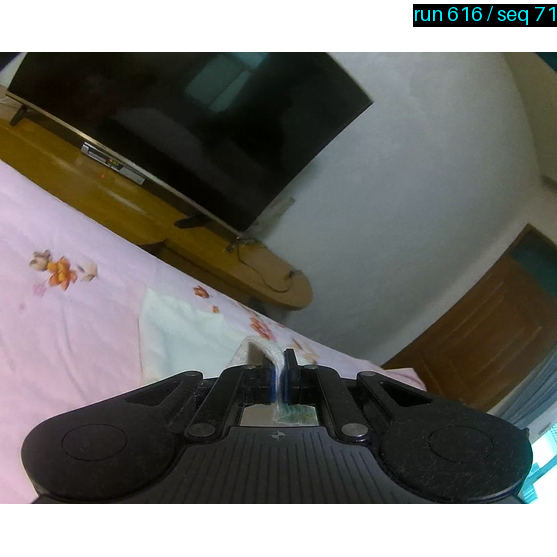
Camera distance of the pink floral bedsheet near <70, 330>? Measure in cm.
approximately 20.9 cm
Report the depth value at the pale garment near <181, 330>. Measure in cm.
approximately 34.8 cm
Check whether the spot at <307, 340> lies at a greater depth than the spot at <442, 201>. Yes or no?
no
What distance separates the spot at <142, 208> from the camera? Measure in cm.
approximately 67.9 cm
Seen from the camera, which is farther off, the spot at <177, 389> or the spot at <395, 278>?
the spot at <395, 278>
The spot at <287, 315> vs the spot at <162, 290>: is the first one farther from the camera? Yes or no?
yes
